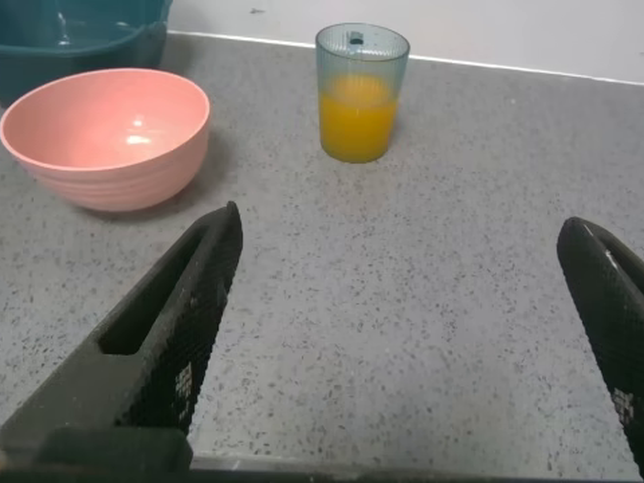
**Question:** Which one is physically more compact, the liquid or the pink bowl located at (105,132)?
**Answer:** liquid

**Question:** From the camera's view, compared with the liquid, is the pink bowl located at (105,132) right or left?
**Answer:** left

